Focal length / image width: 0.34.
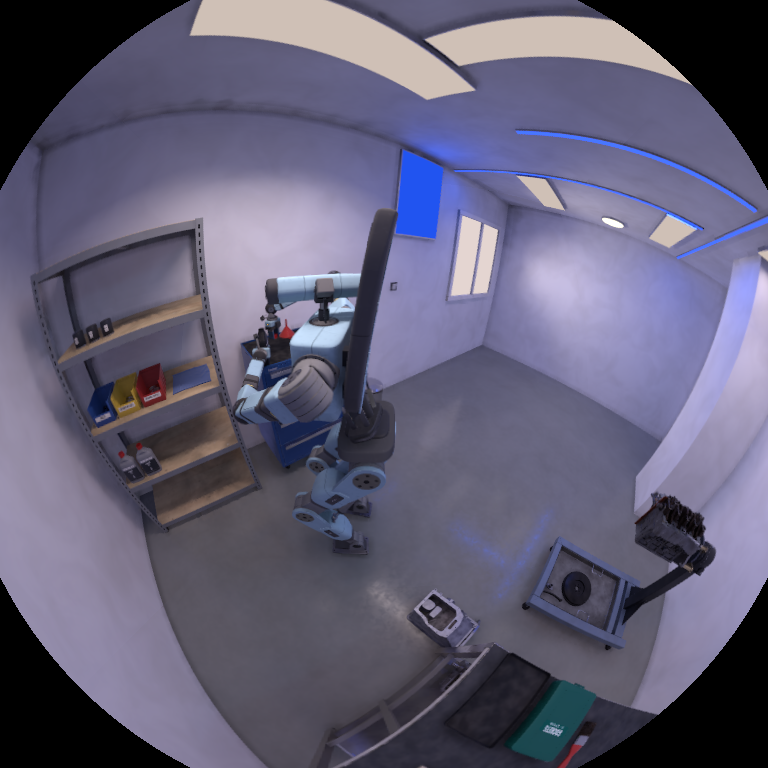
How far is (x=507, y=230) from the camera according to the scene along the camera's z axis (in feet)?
11.113

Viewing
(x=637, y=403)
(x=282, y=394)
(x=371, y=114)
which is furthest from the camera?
(x=637, y=403)

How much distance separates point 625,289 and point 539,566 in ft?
11.967

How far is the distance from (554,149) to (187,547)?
146.40 inches

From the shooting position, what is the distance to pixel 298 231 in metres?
1.522

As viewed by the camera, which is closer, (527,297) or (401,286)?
(401,286)

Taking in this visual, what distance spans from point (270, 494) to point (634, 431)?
4.693 meters

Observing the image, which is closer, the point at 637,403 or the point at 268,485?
the point at 268,485

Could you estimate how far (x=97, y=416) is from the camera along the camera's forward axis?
2.390 ft

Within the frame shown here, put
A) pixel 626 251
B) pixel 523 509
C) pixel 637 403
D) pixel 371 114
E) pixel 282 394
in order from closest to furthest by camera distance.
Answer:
pixel 282 394 → pixel 371 114 → pixel 523 509 → pixel 626 251 → pixel 637 403

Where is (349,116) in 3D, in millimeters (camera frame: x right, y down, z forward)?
(-234, -1813, 1071)

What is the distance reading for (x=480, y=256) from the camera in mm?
3215

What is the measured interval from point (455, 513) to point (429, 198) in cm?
282.6

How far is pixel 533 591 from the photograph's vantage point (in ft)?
3.386

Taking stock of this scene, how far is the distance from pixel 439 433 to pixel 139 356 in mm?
2548

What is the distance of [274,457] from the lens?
6.554 feet

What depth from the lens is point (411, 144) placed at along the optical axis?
61.29 inches

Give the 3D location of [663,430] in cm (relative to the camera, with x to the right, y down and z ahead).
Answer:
(433.9, 72.2, 227.6)

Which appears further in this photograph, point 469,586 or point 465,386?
point 465,386

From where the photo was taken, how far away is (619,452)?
220.3 centimetres

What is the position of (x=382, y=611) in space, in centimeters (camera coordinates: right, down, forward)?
(-0.9, 129.1, 107.2)

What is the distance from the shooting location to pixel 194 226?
758mm

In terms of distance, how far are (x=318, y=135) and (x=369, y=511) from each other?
2.695 metres
